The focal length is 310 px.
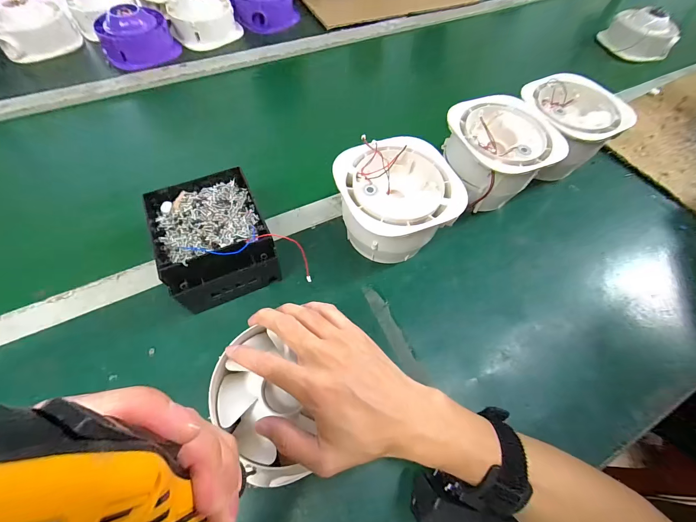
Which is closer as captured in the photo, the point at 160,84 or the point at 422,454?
the point at 422,454

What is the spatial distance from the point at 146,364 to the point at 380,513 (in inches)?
11.21

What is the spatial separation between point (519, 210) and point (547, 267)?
108 mm

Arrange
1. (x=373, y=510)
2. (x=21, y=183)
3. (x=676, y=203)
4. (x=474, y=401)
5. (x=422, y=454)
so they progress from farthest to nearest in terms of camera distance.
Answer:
(x=21, y=183)
(x=676, y=203)
(x=474, y=401)
(x=373, y=510)
(x=422, y=454)

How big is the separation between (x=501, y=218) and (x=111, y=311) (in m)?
0.547

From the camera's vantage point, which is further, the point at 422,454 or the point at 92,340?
the point at 92,340

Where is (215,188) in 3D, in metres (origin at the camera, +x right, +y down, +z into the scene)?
(-0.167, -0.092, 0.385)

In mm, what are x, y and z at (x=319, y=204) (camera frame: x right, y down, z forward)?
(-42, -84, 454)

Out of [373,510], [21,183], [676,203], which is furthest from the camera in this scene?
[21,183]

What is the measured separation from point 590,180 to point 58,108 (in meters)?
0.942

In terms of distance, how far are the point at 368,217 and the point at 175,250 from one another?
0.721 feet

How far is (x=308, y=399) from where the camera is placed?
208 mm

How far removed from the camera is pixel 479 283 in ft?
1.327

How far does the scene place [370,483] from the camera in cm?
29.7

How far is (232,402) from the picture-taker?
0.820 ft

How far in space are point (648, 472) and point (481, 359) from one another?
0.763 m

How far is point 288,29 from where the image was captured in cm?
71.8

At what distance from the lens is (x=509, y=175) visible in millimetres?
386

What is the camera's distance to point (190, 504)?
10.8 centimetres

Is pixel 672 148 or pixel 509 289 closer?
pixel 509 289

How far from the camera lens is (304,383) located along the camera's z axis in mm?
210

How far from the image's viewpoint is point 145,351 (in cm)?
34.2

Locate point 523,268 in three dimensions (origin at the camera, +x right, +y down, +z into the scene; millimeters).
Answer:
(240, 10, 419)
